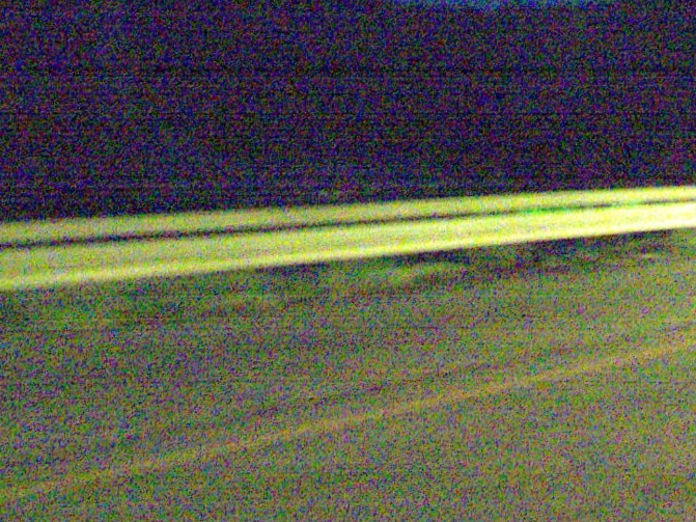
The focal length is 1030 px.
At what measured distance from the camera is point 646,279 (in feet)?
36.9

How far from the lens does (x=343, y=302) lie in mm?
10025

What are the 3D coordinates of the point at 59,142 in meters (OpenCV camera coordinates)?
(-15.15, -6.12, 55.17)

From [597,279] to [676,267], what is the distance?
4.87 feet

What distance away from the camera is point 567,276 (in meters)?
11.5

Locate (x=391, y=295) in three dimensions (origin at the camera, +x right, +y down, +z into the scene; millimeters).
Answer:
(458, 318, 10432)

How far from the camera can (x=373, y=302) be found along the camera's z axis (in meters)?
9.94

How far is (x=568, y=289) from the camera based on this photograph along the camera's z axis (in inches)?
417

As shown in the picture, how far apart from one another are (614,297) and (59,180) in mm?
48781

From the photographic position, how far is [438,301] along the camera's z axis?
9.88 m

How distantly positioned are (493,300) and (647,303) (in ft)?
4.78

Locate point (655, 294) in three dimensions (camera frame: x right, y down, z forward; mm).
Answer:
(3051, 312, 10143)

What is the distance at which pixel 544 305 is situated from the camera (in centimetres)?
961

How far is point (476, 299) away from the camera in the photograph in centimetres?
1000

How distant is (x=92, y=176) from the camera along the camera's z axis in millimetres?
58335
